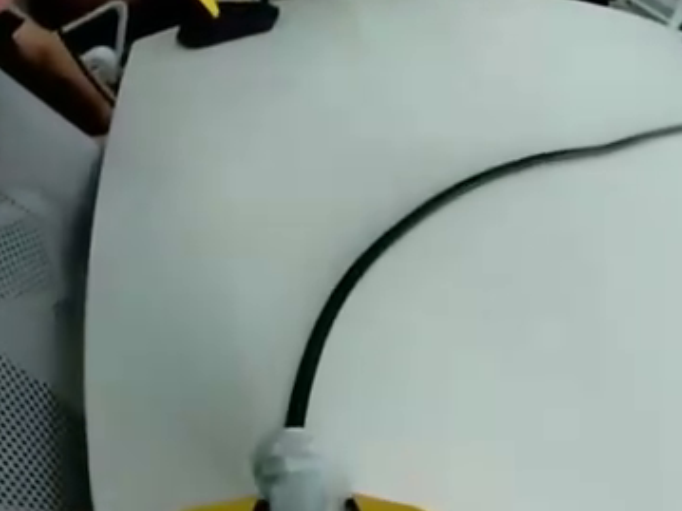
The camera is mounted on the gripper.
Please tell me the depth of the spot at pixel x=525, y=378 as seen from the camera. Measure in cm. 13.8 cm
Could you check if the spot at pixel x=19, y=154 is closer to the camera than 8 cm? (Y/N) N
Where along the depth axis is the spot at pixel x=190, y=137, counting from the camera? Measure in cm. 23.7 cm
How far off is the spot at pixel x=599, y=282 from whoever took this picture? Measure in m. 0.163 m
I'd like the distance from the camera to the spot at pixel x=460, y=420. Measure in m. 0.129 m
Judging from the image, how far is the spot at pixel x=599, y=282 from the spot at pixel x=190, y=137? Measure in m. 0.244 m
